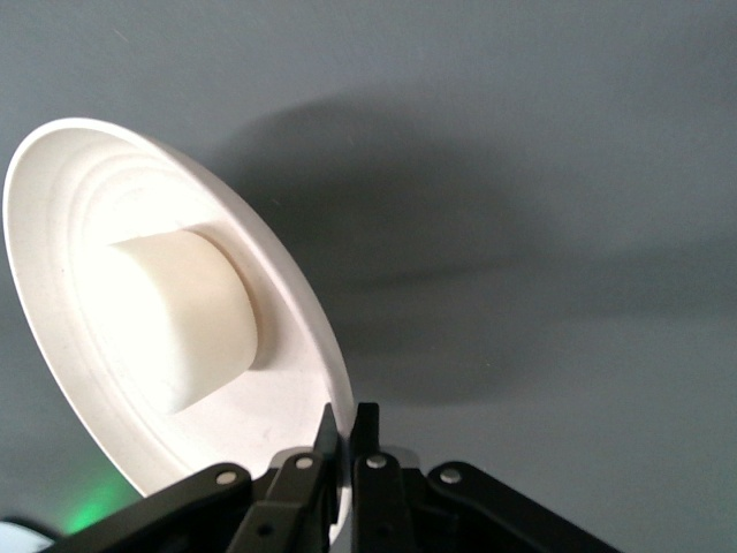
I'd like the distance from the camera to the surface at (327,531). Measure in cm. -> The camera is 12.9 centimeters from the surface at (327,531).
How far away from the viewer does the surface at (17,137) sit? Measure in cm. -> Close to 27.1 centimeters.
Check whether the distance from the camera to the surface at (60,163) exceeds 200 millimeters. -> No.
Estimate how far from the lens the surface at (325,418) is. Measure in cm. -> 14.8 centimeters from the camera.
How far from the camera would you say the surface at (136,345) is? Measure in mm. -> About 146 millimeters.
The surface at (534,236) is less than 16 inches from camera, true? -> Yes.
